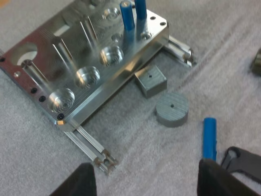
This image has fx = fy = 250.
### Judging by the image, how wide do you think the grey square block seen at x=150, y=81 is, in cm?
4.3

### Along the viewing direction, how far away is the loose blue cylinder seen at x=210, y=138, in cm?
35.5

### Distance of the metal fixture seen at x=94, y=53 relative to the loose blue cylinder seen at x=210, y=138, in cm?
22.1

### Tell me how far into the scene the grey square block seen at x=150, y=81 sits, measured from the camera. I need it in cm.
39.7

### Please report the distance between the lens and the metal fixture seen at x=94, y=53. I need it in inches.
15.8

